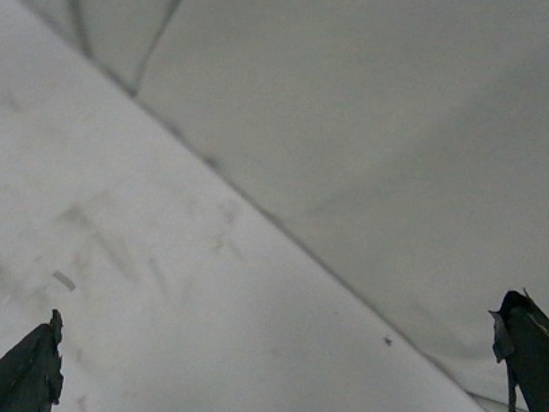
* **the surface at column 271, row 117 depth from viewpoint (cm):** 30.8
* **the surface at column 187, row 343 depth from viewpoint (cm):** 31.6
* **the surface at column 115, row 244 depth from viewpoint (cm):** 32.0
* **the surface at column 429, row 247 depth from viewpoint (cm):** 31.4
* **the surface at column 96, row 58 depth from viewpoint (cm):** 36.0
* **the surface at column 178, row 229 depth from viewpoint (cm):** 34.7
